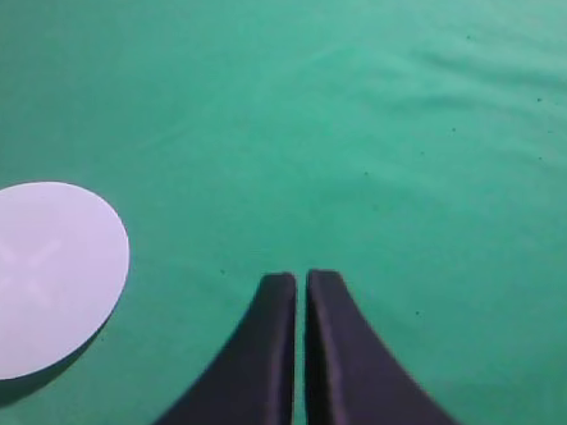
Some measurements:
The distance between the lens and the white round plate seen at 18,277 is 35.8 centimeters.
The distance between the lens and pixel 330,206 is 35.5 centimeters.
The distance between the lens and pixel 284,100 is 39.8 centimeters.
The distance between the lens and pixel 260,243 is 35.2 centimeters.
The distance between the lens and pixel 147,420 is 31.6 centimeters.
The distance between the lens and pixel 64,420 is 32.3 centimeters.
